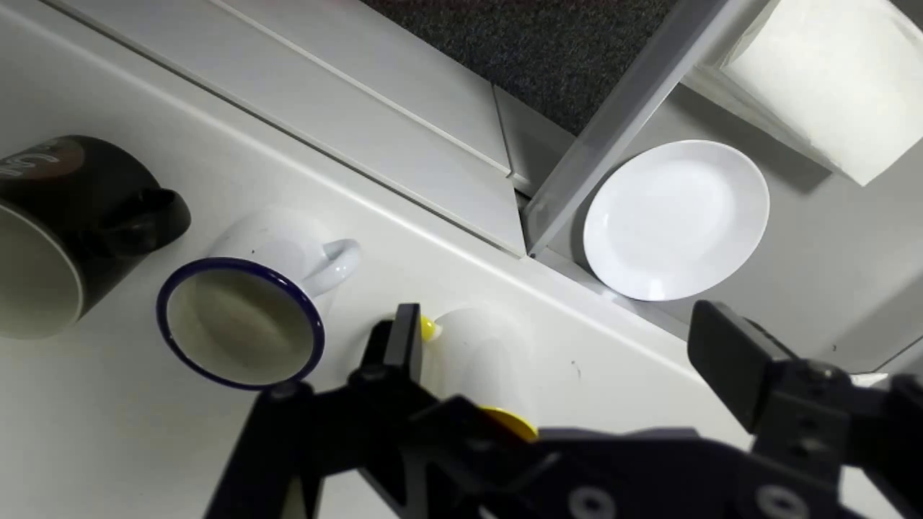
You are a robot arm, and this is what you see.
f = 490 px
In the real world, the longest dimension of the cup at (245, 300) is about 11.3 cm.
Of the cup at (245, 300) and the white plate, the one with the larger depth is the white plate.
As the crow flies, the cup at (245, 300) to the white plate at (678, 215) is 43.6 cm.
The cup at (245, 300) is approximately 7.8 cm in width.
